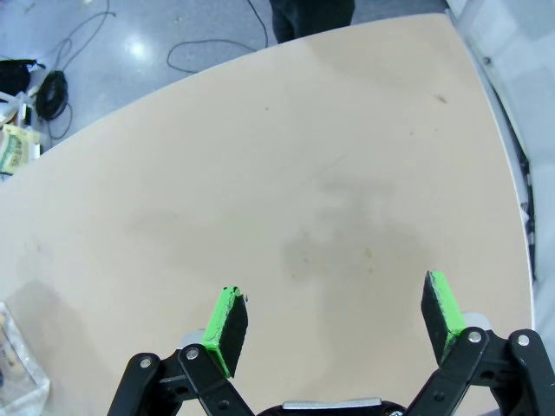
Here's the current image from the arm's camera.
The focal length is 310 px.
<question>The spot at pixel (48, 316) and the spot at pixel (132, 72): which one is nearer to the camera?</question>
<answer>The spot at pixel (48, 316).</answer>
<question>How far does the camera sit from the spot at pixel (116, 101)?</question>
<answer>140.3 centimetres.</answer>
<question>Estimate depth: the spot at pixel (72, 250).</question>
<answer>42.7 centimetres.</answer>
<question>Estimate depth: the spot at pixel (255, 104).</question>
<answer>43.1 centimetres.</answer>
